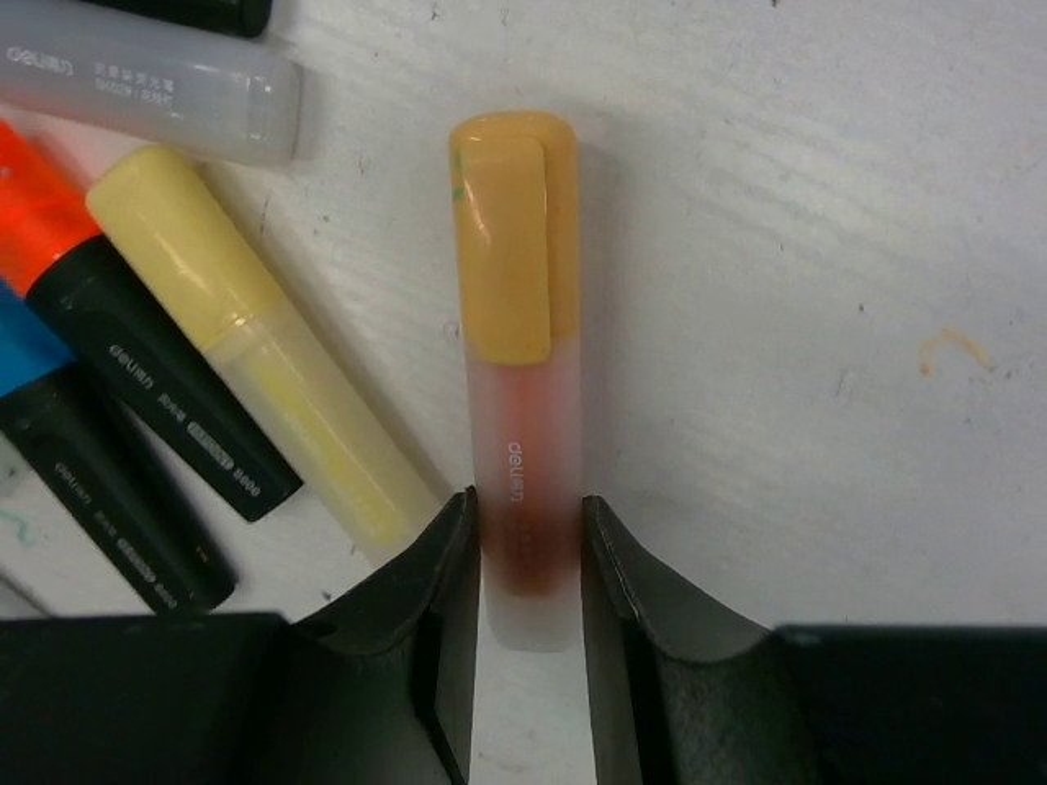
**How far does the orange cap at (44, 221) lie from the point of view of this shot (inches)? No need to be exact.**
about 5 inches

**Which is farther from the spot the photo was taken from, the yellow cap at (514, 159) or the blue cap at (35, 352)?**
the blue cap

